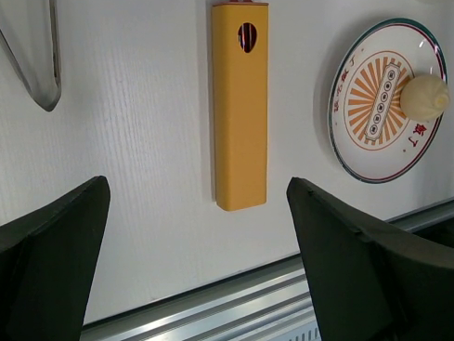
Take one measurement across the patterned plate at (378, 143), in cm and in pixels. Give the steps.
True size ≈ 19.8 cm
Edge pixels: (373, 182), (400, 19)
Size in pixels = sqrt((400 - 373)^2 + (182 - 19)^2) = 165 px
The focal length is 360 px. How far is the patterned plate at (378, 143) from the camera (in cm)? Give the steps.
Depth = focal length * true size / size in pixels = 360 * 19.8 / 165 = 43.2 cm
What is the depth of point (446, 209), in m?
0.57
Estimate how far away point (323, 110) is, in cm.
42.0
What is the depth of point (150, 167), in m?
0.35
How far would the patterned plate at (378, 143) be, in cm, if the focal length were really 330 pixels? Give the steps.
Depth = focal length * true size / size in pixels = 330 * 19.8 / 165 = 39.6 cm
